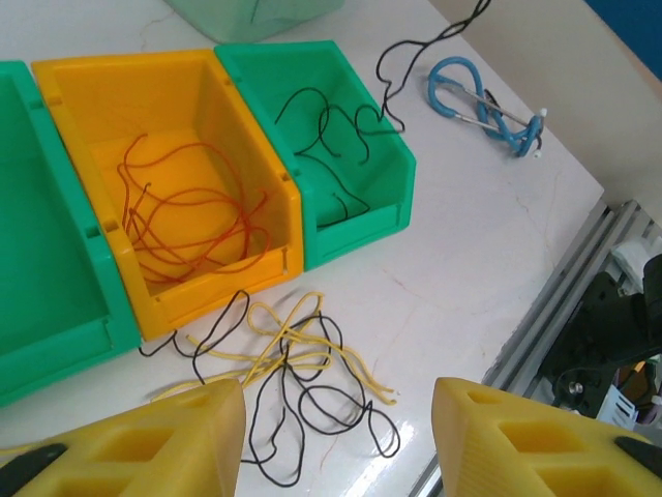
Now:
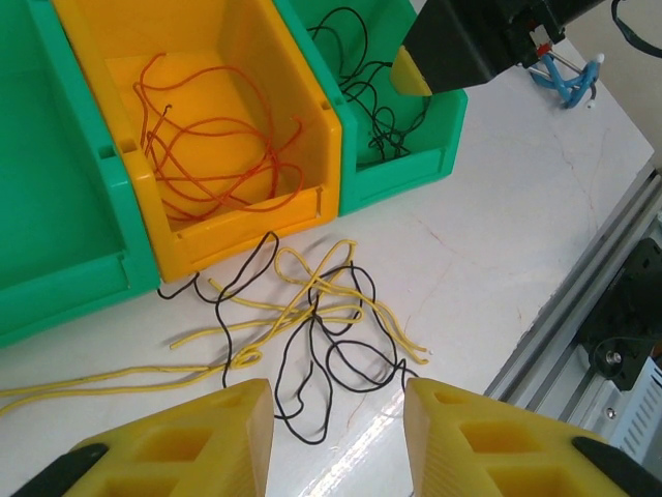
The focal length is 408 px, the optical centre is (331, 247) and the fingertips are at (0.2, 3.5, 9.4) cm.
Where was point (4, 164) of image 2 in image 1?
[2, 241]
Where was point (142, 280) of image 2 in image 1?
[124, 340]
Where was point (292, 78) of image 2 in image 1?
[256, 154]
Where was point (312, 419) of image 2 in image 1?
[285, 463]
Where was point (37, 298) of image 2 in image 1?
[30, 363]
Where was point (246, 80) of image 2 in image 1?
[219, 154]
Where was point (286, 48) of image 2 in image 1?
[250, 130]
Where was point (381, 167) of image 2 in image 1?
[340, 225]
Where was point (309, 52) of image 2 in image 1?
[270, 130]
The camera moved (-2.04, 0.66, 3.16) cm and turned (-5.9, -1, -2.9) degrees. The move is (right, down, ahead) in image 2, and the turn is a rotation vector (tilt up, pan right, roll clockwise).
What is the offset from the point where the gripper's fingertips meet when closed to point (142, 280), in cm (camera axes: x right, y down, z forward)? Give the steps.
Same point in image 1: (124, 340)
Lens distortion: small
With the camera's turn undone = (124, 340) rotated by (5.9, 1, 2.9) degrees = (133, 286)
Disparity in x = 133 - 142 = -9 px, too small to triangulate
Depth: about 21.2 cm
Right of the camera = (x - centre x) * depth / focal length = (142 - 331) * 21.2 / 408 = -9.8 cm
Down from the camera = (y - centre y) * depth / focal length = (280 - 247) * 21.2 / 408 = 1.7 cm
Offset = (right, down, depth) - fingertips = (-9.8, 1.7, 21.2) - (0.2, 3.5, 9.4) = (-10.0, -1.8, 11.8) cm
If I closed now, would that point be between the fingertips? no
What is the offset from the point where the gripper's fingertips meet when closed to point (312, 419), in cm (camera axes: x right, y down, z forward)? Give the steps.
Same point in image 1: (285, 463)
Lens distortion: small
With the camera's turn undone = (285, 463) rotated by (5.9, 1, 2.9) degrees = (285, 409)
Disparity in x = 285 - 312 = -27 px
Pixels from centre = 285 - 331 = -46 px
Depth = (focal length * move right - pixels from centre * move ahead) / disparity = (408 * (-2.04) - (-46) * 3.16) / (-27) = (-832.32 - (-145.36)) / (-27) = -686.96 / (-27) = 25.4 cm
Right of the camera = (x - centre x) * depth / focal length = (312 - 331) * 25.4 / 408 = -1.2 cm
Down from the camera = (y - centre y) * depth / focal length = (419 - 247) * 25.4 / 408 = 10.7 cm
Offset = (right, down, depth) - fingertips = (-1.2, 10.7, 25.4) - (0.2, 3.5, 9.4) = (-1.4, 7.2, 16.0) cm
If I closed now, would that point be between the fingertips? no
